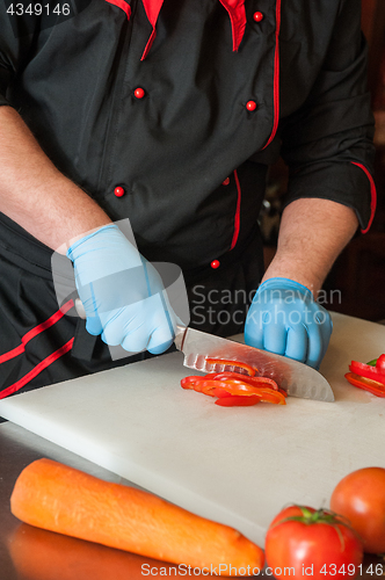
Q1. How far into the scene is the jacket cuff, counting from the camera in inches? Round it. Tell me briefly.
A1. I'd say 40 inches.

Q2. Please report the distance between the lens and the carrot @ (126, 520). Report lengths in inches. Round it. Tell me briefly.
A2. Somewhere near 24 inches.

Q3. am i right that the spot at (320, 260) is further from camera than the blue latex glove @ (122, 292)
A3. Yes

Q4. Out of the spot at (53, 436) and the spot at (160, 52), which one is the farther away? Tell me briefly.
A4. The spot at (160, 52), by depth.

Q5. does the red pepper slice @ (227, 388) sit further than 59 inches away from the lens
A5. No

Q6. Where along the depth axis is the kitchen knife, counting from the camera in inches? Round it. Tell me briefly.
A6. Maybe 33 inches.

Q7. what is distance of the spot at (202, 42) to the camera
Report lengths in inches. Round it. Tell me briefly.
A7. 35 inches, roughly.

